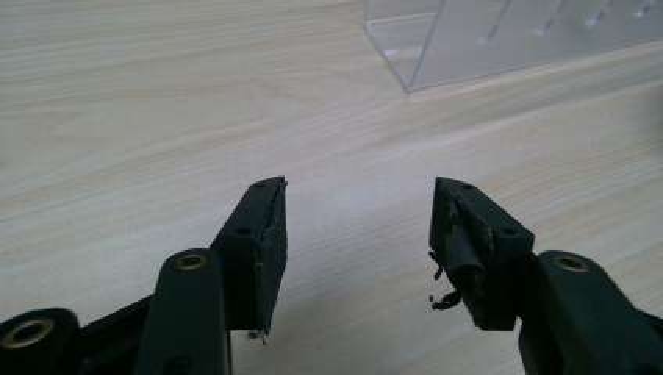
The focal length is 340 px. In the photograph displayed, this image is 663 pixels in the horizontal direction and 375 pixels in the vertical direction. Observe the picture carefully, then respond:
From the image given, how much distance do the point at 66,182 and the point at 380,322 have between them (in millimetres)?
141

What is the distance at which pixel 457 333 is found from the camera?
0.124m

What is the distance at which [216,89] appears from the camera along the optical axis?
0.177 metres

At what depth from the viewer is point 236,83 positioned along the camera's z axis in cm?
18.1

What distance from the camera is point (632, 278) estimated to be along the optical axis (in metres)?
0.142

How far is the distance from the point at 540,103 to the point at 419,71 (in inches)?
3.14

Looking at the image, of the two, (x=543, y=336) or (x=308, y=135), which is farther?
(x=308, y=135)

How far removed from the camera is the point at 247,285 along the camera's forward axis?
73mm

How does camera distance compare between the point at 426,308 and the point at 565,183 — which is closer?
the point at 426,308

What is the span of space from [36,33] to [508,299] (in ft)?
0.838

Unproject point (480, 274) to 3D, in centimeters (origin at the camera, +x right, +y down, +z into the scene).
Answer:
(3.4, 2.0, 7.7)

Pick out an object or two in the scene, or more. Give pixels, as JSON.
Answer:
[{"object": "clear rack", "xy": [469, 39]}]

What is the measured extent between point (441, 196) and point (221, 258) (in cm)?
6.2

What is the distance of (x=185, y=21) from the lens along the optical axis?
8.02 inches

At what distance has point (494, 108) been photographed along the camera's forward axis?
0.190 m

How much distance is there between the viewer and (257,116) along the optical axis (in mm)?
170

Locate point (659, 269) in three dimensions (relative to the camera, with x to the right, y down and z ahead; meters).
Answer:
(0.142, 0.036, 0.146)

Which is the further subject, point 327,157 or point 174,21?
point 174,21
